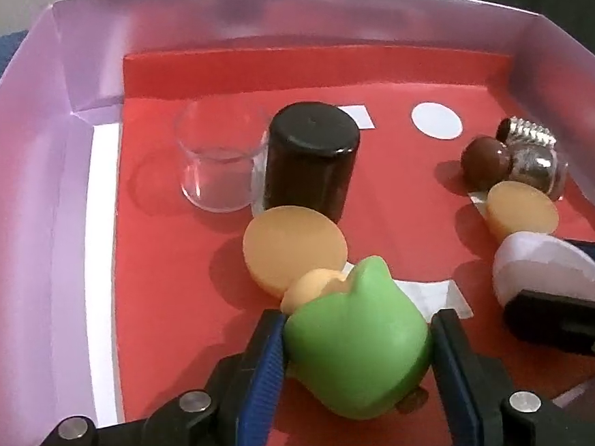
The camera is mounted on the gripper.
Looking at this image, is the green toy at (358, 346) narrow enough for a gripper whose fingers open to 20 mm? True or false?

False

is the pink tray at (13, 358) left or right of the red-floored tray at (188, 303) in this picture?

Left

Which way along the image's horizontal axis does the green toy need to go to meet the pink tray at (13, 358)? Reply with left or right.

Left

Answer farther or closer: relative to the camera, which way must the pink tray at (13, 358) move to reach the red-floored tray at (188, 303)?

Farther

